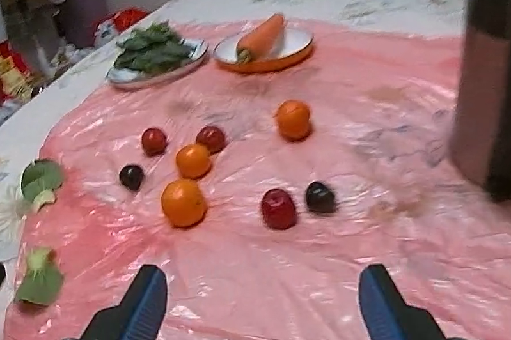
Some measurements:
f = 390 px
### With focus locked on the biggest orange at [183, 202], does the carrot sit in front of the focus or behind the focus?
behind the focus

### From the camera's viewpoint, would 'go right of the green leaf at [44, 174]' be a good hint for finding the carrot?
yes

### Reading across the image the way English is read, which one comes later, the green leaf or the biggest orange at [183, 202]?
the biggest orange

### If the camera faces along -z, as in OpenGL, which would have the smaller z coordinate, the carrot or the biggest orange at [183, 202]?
the carrot

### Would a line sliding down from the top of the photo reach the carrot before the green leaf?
yes

